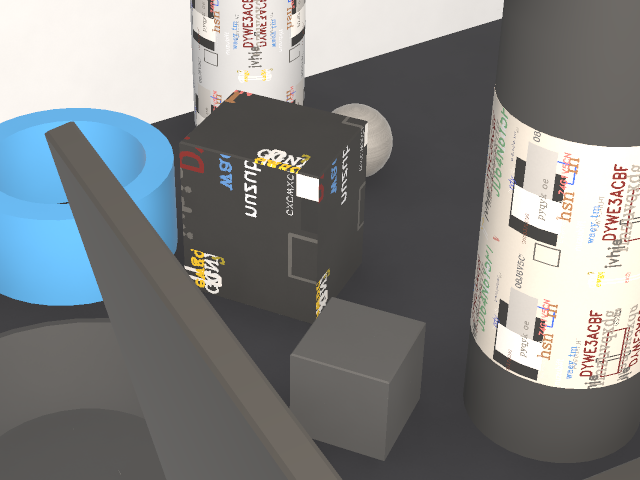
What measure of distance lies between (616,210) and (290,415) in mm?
263

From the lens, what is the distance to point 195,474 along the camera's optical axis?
35.8 centimetres

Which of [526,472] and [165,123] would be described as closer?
[526,472]

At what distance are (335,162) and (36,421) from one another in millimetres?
168

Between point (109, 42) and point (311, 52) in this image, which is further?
point (311, 52)

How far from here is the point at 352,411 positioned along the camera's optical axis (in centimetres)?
55.0

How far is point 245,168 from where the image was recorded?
1.965 ft

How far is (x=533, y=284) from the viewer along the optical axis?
0.516 meters

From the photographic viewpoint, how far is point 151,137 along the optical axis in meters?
0.673

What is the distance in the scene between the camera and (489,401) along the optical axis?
562 millimetres

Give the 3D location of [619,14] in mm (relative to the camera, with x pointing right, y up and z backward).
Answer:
(99, 74, -452)

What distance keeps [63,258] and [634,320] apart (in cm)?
25.8

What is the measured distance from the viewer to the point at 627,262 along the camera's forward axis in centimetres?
50.4

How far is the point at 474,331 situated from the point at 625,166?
0.367 feet

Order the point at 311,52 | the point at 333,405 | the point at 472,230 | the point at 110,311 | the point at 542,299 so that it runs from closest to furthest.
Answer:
the point at 110,311, the point at 542,299, the point at 333,405, the point at 472,230, the point at 311,52

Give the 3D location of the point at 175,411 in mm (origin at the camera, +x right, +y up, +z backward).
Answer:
(-36, -43, -341)

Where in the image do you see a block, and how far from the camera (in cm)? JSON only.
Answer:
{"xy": [357, 377], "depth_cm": 53.9}

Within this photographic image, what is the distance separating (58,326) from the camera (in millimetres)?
588
